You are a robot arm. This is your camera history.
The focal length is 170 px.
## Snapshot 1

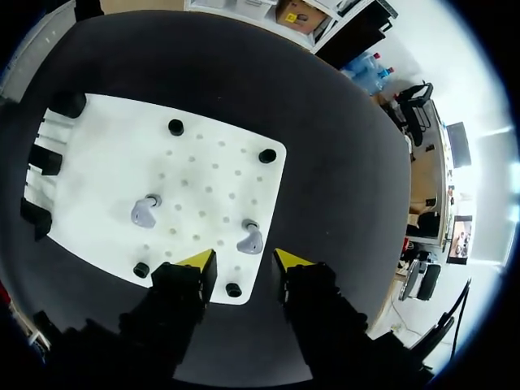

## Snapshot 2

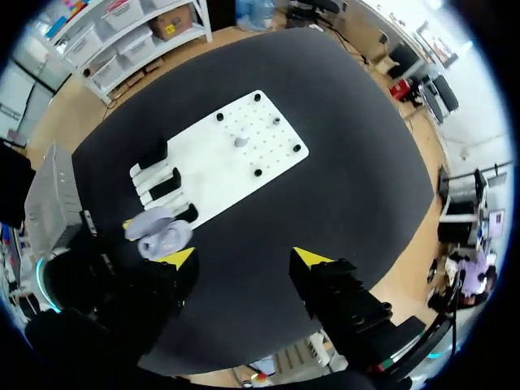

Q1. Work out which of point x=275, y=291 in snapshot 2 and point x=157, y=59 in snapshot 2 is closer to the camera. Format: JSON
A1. {"value": "point x=275, y=291 in snapshot 2"}

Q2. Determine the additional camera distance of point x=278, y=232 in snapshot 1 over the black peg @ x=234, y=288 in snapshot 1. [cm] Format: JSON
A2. {"value_cm": 3.1}

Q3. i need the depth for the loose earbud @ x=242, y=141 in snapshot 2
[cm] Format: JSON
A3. {"value_cm": 25.0}

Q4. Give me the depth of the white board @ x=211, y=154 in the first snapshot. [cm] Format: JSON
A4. {"value_cm": 13.6}

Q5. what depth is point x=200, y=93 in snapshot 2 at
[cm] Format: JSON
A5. {"value_cm": 29.7}

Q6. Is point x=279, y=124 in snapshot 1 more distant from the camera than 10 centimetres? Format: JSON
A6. {"value": true}

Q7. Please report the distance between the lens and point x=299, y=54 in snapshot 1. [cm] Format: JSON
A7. {"value_cm": 18.3}

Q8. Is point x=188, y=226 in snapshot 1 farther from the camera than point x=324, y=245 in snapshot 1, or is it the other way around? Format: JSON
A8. {"value": "point x=324, y=245 in snapshot 1"}

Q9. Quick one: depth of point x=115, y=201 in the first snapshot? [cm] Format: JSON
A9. {"value_cm": 10.9}

